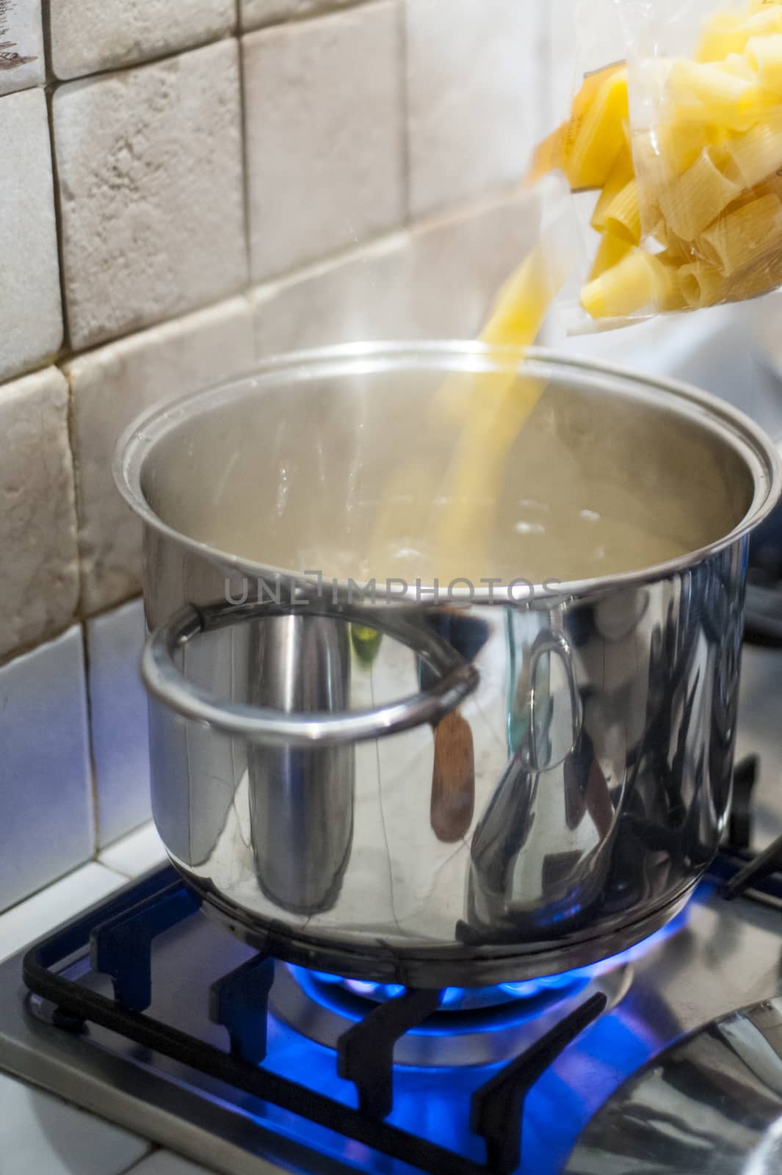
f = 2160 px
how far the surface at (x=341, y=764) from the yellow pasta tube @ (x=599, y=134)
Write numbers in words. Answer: Ten inches.
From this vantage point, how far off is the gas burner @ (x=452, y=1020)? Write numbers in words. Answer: Thirty-one inches.
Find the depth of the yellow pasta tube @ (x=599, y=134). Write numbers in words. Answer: Thirty-one inches.
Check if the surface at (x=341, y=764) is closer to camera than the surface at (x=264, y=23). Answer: Yes.
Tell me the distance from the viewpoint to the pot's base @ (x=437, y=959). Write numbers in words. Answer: Twenty-nine inches.
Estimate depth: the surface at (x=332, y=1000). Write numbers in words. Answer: Thirty-one inches.
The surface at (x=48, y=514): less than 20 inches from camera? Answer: No.
